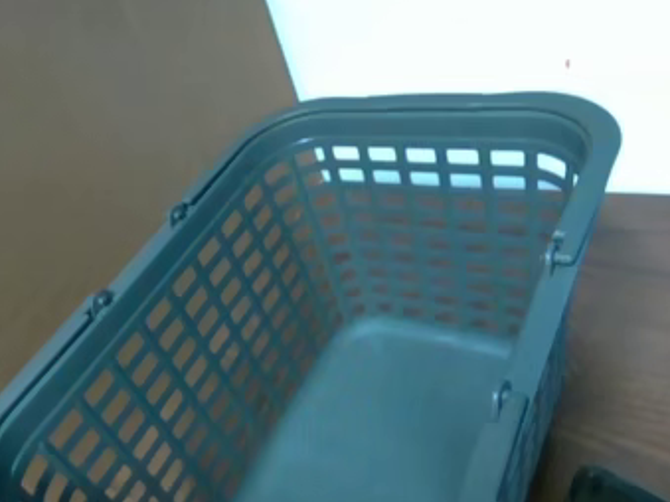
> I'd like the distance from the camera to the spot at pixel [508, 26]. I need it in cm. Reply in plain English.
Around 73.1 centimeters.
> I want to know how far the spot at pixel [508, 26] is from the spot at pixel [303, 374]. I need it in cm. Reply in plain English.
Close to 43.5 centimeters.
> Distance from the spot at pixel [129, 433] to the spot at pixel [437, 499] in cm? Reply in plain English.
About 26.5 centimeters.
